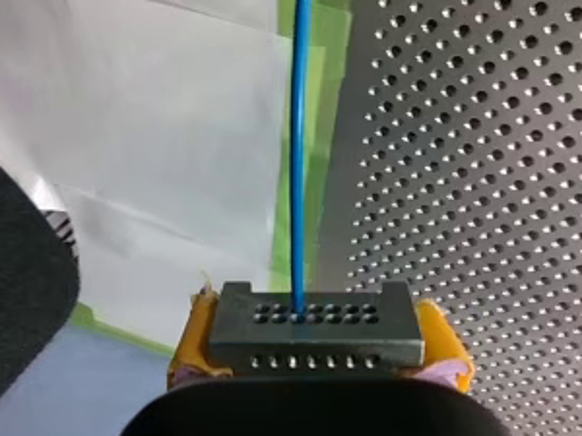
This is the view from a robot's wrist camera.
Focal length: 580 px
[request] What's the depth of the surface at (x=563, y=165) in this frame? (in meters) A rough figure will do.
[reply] Approximately 0.39 m.
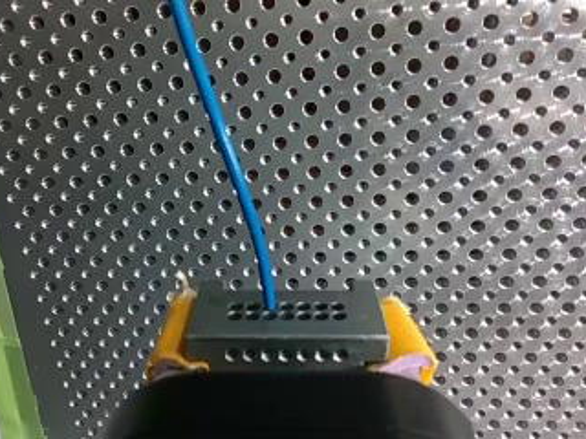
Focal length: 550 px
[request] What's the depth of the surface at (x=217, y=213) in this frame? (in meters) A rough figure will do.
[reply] Approximately 0.37 m.
